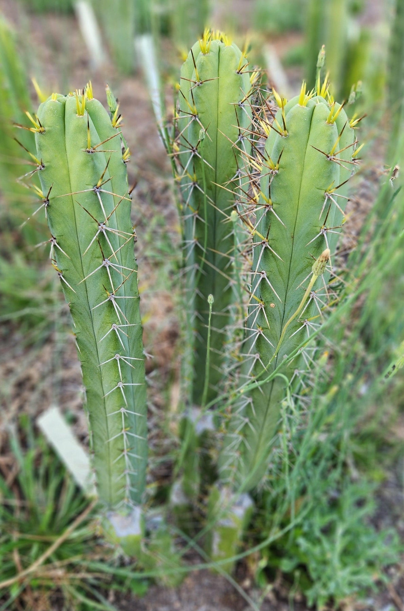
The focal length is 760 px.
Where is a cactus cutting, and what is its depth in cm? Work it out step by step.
Pixel: (97, 282)
Edge pixels: (73, 96), (128, 505)
Size in pixels = sqrt((128 - 73)^2 + (505 - 96)^2) = 413 px
Real size: about 29.1 cm
Distance from the camera = focal length * real size / size in pixels = 760 * 29.1 / 413 = 53.5 cm
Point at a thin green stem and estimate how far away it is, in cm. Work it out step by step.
Pixel: (207, 357)
Edge pixels: (202, 409), (211, 295)
Size in pixels = sqrt((211 - 202)^2 + (409 - 295)^2) = 114 px
Real size: about 8.9 cm
Distance from the camera = focal length * real size / size in pixels = 760 * 8.9 / 114 = 59.3 cm
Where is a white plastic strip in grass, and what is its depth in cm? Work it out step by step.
Pixel: (67, 448)
Edge pixels: (45, 411), (94, 494)
Size in pixels = sqrt((94 - 45)^2 + (494 - 411)^2) = 96 px
Real size: about 10.0 cm
Distance from the camera = focal length * real size / size in pixels = 760 * 10.0 / 96 = 79.2 cm
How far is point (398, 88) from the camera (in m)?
0.99
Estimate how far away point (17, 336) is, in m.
1.01
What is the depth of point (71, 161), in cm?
50.2
